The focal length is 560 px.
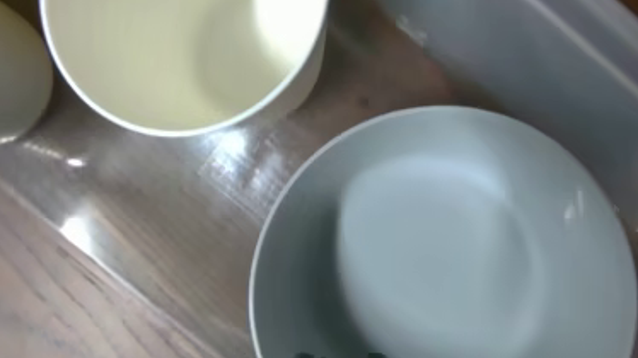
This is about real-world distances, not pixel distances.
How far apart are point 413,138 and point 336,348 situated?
0.086m

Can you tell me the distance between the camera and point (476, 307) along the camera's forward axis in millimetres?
222

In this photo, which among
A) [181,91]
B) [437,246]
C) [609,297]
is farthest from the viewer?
[437,246]

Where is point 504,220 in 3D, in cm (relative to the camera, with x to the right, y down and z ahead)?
(7.4, 1.7, 21.7)

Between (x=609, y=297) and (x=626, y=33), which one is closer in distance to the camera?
(x=609, y=297)

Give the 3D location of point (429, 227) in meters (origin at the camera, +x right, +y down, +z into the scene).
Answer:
(0.045, 0.020, 0.226)

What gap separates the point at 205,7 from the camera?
224 mm

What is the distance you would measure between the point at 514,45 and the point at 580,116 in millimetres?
40

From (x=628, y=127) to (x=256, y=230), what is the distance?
0.527ft

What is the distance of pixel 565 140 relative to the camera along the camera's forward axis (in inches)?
8.90

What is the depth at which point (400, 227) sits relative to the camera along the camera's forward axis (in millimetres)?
227

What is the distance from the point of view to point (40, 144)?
0.239 meters

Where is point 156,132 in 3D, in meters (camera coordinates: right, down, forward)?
(-0.042, -0.012, 0.146)

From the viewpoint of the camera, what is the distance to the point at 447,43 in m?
0.227

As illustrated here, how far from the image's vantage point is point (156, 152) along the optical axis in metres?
0.236

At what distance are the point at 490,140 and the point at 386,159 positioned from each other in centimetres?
4.0

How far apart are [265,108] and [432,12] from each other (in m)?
0.111

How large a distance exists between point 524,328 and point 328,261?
8.2 cm

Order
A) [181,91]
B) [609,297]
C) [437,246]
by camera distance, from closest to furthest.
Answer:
[609,297] < [181,91] < [437,246]

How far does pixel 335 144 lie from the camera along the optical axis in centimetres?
18.1

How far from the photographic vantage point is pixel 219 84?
8.89 inches

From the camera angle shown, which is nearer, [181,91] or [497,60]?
[181,91]
